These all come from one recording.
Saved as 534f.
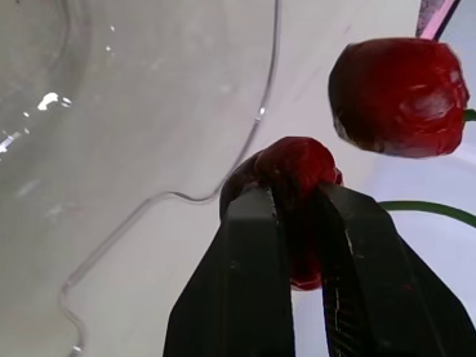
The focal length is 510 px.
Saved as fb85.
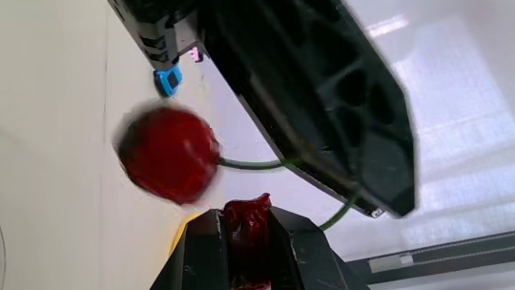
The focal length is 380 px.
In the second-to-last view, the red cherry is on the right.
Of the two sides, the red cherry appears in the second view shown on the left.
